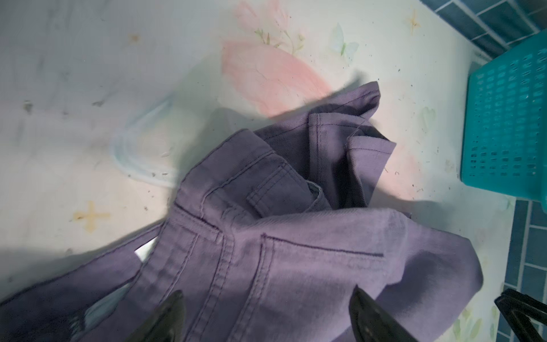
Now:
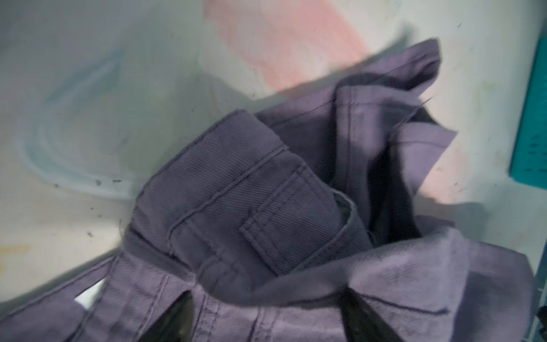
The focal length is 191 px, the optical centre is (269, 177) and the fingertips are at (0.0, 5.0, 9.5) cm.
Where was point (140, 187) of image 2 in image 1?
[181, 177]
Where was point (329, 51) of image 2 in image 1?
[303, 91]
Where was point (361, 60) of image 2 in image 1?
[327, 95]
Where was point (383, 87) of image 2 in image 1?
[339, 114]
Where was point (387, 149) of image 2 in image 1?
[345, 154]
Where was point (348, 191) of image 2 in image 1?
[319, 183]
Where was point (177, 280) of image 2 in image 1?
[203, 240]
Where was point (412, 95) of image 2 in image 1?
[362, 118]
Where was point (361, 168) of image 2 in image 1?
[327, 167]
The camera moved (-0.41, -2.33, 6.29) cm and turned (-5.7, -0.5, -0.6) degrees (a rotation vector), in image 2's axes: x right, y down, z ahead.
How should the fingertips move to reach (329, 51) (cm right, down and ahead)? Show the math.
Same point in image 1: (303, 91)
Lens distortion: small
With the camera's turn undone = (303, 91) rotated by (5.7, 0.5, 0.6) degrees = (308, 67)
Shift in x = 308 - 329 = -21 px
Pixels from centre = 308 - 269 = 39 px
Depth = (focal length · move right - pixels from centre · move ahead) / shift = (191 · (-0.41) - 39 · 6.29) / (-21) = (-78.31 - 245.31) / (-21) = -323.62 / (-21) = 15.4 cm
Right of the camera ≈ 4.8 cm
Down from the camera ≈ -9.5 cm
From the fingertips = (right, down, depth) - fingertips = (4.8, -9.5, 15.4) - (0.0, 5.0, 9.5) = (4.8, -14.5, 5.9) cm
Between the fingers? no
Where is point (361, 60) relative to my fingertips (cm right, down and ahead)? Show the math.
Same point in image 1: (327, 95)
Lens distortion: small
With the camera's turn undone = (327, 95) rotated by (5.7, 0.5, 0.6) degrees = (333, 72)
Shift in x = 333 - 361 = -28 px
Pixels from centre = 333 - 269 = 64 px
Depth = (focal length · move right - pixels from centre · move ahead) / shift = (191 · (-0.41) - 64 · 6.29) / (-28) = (-78.31 - 402.56) / (-28) = -480.87 / (-28) = 17.2 cm
Right of the camera ≈ 8.4 cm
Down from the camera ≈ -9.9 cm
From the fingertips = (right, down, depth) - fingertips = (8.4, -9.9, 17.2) - (0.0, 5.0, 9.5) = (8.4, -14.9, 7.7) cm
Between the fingers? no
